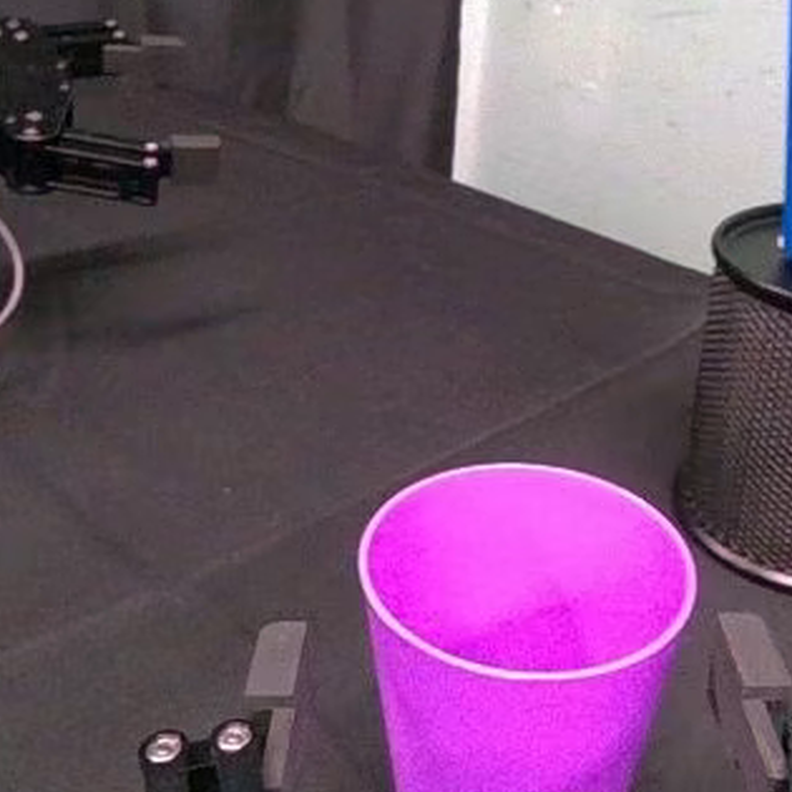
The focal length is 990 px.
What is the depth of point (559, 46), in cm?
94.3
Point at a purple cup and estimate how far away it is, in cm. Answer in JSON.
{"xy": [526, 589], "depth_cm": 22.2}
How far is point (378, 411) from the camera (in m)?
0.397
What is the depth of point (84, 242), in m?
0.549
